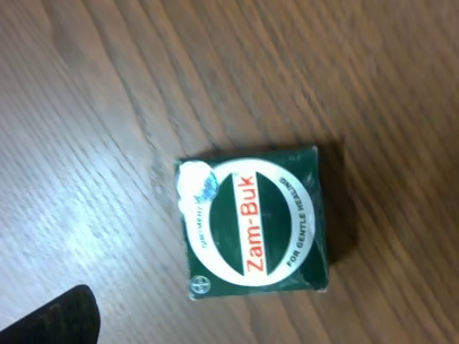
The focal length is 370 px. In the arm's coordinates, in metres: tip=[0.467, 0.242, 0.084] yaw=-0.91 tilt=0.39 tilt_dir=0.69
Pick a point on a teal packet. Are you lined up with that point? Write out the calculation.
Teal packet: at (249, 197)
Going straight down, the gripper lands at: (274, 248)
Offset right in the image: about -0.010 m
Offset up in the image: about 0.021 m
Image right, in the arm's axes = (cos(yaw), sin(yaw)) = (cos(-0.91), sin(-0.91)) = (0.614, -0.790)
Image up, in the arm's axes = (-sin(yaw), cos(yaw)) = (0.790, 0.614)
Move = offset right * image right + offset up * image up = -0.010 * (0.614, -0.790) + 0.021 * (0.790, 0.614) = (0.010, 0.021) m
Goal = tip + move = (0.467, 0.242) + (0.010, 0.021) = (0.477, 0.263) m
Distance to move = sqrt(0.010^2 + 0.021^2) = 0.023 m
Lined up (within 0.02 m)? 0.023 >= 0.02, so no
